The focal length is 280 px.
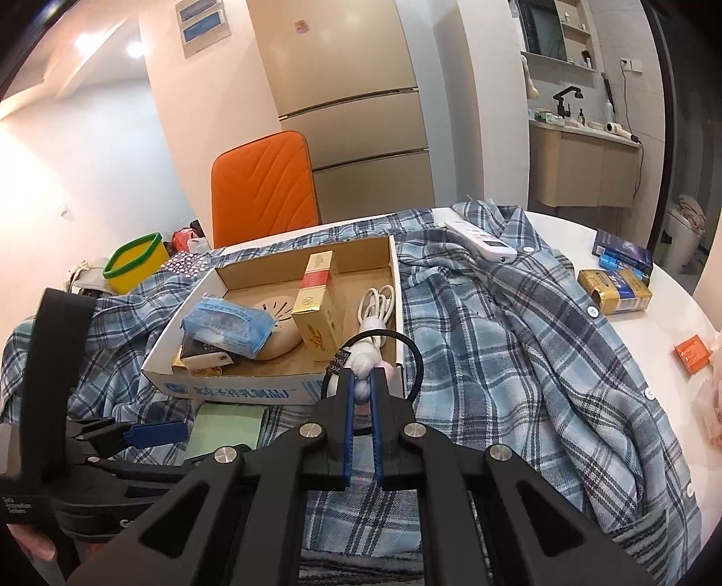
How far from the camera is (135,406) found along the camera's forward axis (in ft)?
0.638

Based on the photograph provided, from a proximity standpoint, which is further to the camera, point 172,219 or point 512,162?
point 172,219

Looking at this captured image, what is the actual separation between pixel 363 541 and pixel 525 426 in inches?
4.79

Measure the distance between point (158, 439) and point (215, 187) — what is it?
2.333 feet

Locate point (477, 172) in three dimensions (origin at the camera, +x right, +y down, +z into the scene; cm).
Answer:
(52.8, -59.5, 107.7)

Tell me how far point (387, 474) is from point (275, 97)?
1113 millimetres

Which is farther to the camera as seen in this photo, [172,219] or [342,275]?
[172,219]

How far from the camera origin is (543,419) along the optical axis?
0.473 feet

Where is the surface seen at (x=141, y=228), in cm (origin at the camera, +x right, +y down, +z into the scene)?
(-236.3, -81.1, 221.3)

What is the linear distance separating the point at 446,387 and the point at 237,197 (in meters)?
0.694

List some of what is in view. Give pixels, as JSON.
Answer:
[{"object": "hair tie", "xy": [368, 360]}]

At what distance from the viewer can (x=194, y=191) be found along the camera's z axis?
4.868 feet

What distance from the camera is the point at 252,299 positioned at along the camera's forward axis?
12.80 inches

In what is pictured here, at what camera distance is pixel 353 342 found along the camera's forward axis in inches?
5.86

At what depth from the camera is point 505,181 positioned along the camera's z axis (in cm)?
101.7

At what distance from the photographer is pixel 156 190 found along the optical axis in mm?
2323

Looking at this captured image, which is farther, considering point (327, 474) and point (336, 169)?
point (336, 169)

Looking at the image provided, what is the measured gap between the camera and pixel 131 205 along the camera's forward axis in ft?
6.645
